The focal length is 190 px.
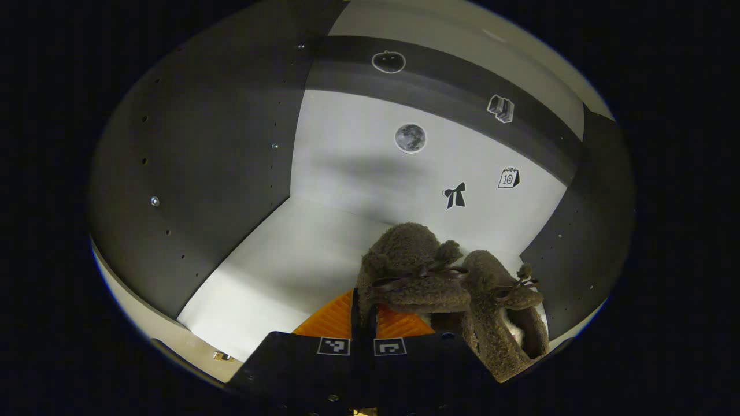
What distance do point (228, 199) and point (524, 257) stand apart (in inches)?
19.16

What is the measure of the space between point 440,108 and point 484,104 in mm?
56

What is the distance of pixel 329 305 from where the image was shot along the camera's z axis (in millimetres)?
105

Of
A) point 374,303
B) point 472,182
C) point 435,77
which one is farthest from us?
point 472,182

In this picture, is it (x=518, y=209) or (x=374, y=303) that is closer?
(x=374, y=303)

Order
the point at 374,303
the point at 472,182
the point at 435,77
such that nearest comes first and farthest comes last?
the point at 374,303 < the point at 435,77 < the point at 472,182

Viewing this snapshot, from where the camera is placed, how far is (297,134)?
0.220 meters

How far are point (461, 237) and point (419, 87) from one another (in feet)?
0.845

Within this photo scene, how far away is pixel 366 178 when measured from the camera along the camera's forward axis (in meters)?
0.245

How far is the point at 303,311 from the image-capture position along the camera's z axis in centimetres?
13.3

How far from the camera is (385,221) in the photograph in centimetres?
28.4

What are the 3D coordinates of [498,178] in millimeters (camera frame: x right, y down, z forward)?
(176, -49, 204)

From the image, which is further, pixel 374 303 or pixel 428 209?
pixel 428 209

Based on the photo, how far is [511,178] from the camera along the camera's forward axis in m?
0.198

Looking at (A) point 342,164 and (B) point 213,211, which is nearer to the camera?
(B) point 213,211

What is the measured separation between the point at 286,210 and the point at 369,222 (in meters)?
0.127

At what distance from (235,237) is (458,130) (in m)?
0.292

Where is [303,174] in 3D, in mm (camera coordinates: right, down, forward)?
(-98, -62, 259)

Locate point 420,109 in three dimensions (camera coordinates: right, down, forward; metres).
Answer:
(0.057, -0.130, 0.174)

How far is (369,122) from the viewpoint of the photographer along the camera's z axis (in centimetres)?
19.5

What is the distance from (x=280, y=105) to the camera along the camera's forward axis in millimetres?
157

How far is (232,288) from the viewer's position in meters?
0.126

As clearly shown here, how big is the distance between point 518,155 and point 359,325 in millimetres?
270
